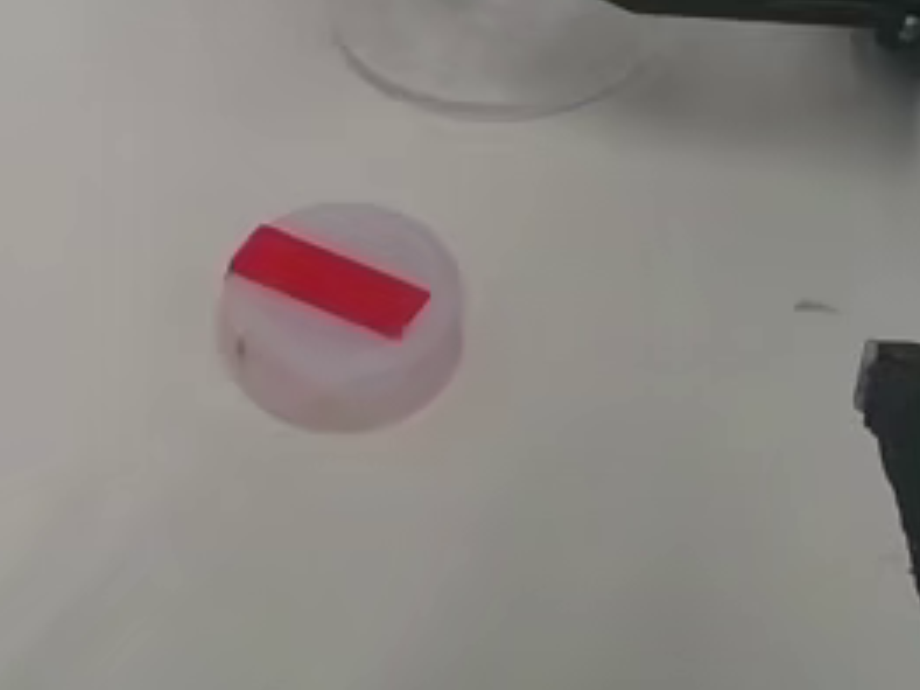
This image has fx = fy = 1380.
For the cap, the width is 3.7 centimetres.
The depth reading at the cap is 20.6 centimetres.
